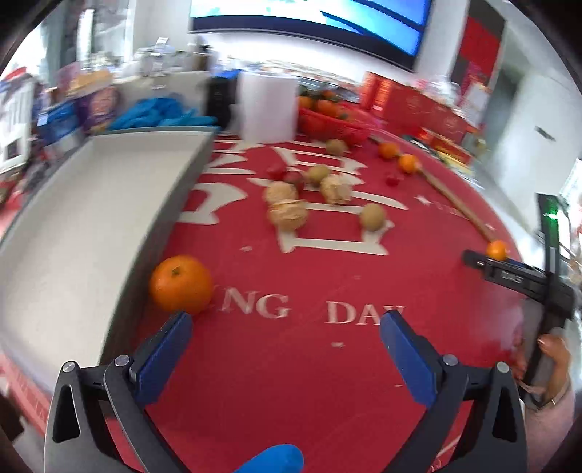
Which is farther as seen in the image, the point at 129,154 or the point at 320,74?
the point at 320,74

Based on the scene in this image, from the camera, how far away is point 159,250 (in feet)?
0.475

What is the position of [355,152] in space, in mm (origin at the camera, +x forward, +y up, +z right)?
(327, 156, 114)

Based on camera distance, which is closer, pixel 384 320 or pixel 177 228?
pixel 384 320

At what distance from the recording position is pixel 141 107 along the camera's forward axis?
22.4 cm

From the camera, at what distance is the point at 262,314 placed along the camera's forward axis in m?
0.139

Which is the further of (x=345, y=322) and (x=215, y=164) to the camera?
(x=215, y=164)

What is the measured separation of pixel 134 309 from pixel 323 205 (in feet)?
0.616

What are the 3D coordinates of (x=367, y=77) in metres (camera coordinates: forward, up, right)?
(1.179, 1.225, 0.586)

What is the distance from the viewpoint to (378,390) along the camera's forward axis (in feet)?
0.375

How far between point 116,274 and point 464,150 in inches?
80.34

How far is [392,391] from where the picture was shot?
11.4 centimetres

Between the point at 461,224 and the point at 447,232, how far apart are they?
6.2 cm

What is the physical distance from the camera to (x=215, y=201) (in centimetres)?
19.8

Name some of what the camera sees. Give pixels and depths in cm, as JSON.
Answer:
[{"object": "orange", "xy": [181, 284], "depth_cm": 11.6}, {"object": "paper roll", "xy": [267, 106], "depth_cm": 25.1}, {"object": "grey tray", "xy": [171, 204], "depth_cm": 15.1}]

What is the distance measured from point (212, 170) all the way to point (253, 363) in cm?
20.1

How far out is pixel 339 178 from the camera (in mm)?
212

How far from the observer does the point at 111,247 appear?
0.143m
